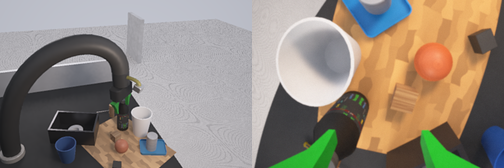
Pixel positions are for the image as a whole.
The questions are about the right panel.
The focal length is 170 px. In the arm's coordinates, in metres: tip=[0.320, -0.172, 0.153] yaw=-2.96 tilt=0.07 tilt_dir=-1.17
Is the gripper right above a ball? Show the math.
Ball: pixel (433, 62)
Going straight down, the gripper lands at: (385, 88)
Error right in the picture ~ 0.064 m
Error up in the picture ~ 0.050 m
Picture right, in the arm's axes = (cos(yaw), sin(yaw)) = (cos(-2.96), sin(-2.96)) = (-0.984, -0.181)
Picture up, in the arm's axes = (-sin(yaw), cos(yaw)) = (0.181, -0.984)
Move = error right * picture right + error up * picture up = 0.064 * (-0.984, -0.181) + 0.050 * (0.181, -0.984) = (-0.054, -0.061) m
New position = tip + move = (0.320, -0.172) + (-0.054, -0.061) = (0.266, -0.233) m
Distance to move = sqrt((-0.054)**2 + (-0.061)**2) = 0.081 m
Lined up (within 0.02 m)? 0.081 >= 0.02, so no
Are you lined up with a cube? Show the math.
Cube: pixel (404, 98)
Going straight down, the gripper lands at: (385, 88)
Error right in the picture ~ 0.030 m
Error up in the picture ~ -0.005 m
Picture right, in the arm's axes = (cos(yaw), sin(yaw)) = (cos(-2.96), sin(-2.96)) = (-0.984, -0.181)
Picture up, in the arm's axes = (-sin(yaw), cos(yaw)) = (0.181, -0.984)
Move = error right * picture right + error up * picture up = 0.030 * (-0.984, -0.181) + (-0.005) * (0.181, -0.984) = (-0.030, -0.001) m
New position = tip + move = (0.320, -0.172) + (-0.030, -0.001) = (0.290, -0.173) m
Distance to move = sqrt((-0.030)**2 + (-0.001)**2) = 0.030 m
Lined up (within 0.02 m)? 0.030 >= 0.02, so no
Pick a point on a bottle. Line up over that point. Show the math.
Bottle: pixel (344, 125)
Going straight down, the gripper lands at: (385, 88)
Error right in the picture ~ -0.039 m
Error up in the picture ~ -0.010 m
Picture right, in the arm's axes = (cos(yaw), sin(yaw)) = (cos(-2.96), sin(-2.96)) = (-0.984, -0.181)
Picture up, in the arm's axes = (-sin(yaw), cos(yaw)) = (0.181, -0.984)
Move = error right * picture right + error up * picture up = -0.039 * (-0.984, -0.181) + (-0.010) * (0.181, -0.984) = (0.037, 0.017) m
New position = tip + move = (0.320, -0.172) + (0.037, 0.017) = (0.357, -0.155) m
Distance to move = sqrt(0.037**2 + 0.017**2) = 0.041 m
Already lined up (within 0.02 m)? 0.041 >= 0.02, so no
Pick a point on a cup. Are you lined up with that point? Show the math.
Cup: pixel (316, 61)
Going straight down, the gripper lands at: (385, 88)
Error right in the picture ~ -0.102 m
Error up in the picture ~ 0.051 m
Picture right, in the arm's axes = (cos(yaw), sin(yaw)) = (cos(-2.96), sin(-2.96)) = (-0.984, -0.181)
Picture up, in the arm's axes = (-sin(yaw), cos(yaw)) = (0.181, -0.984)
Move = error right * picture right + error up * picture up = -0.102 * (-0.984, -0.181) + 0.051 * (0.181, -0.984) = (0.110, -0.032) m
New position = tip + move = (0.320, -0.172) + (0.110, -0.032) = (0.430, -0.204) m
Distance to move = sqrt(0.110**2 + (-0.032)**2) = 0.115 m
Lined up (within 0.02 m)? 0.115 >= 0.02, so no
